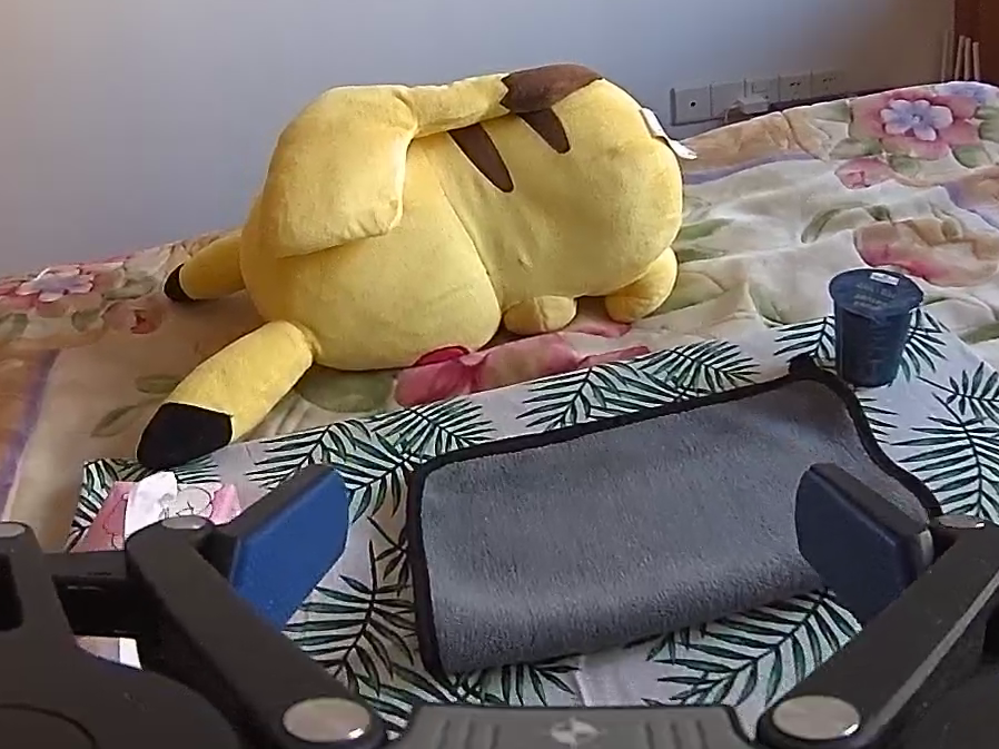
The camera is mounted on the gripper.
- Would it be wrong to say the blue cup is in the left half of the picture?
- yes
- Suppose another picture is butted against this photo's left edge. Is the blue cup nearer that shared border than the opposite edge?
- no
